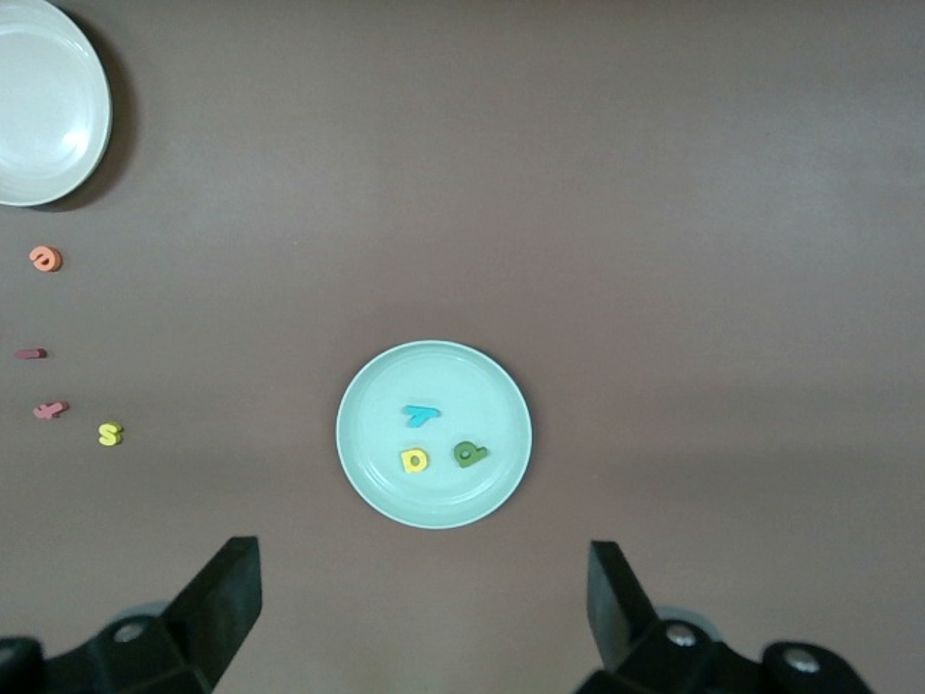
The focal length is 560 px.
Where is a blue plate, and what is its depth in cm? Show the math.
Location: (435, 434)
Edge pixels: (337, 435), (531, 435)
Size in pixels = 531 - 337 = 194 px
True size ~ 19.8 cm
Depth = focal length * true size / size in pixels = 560 * 19.8 / 194 = 57.2 cm
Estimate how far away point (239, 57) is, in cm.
54.3
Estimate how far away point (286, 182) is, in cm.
55.9
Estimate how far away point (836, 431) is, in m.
0.567
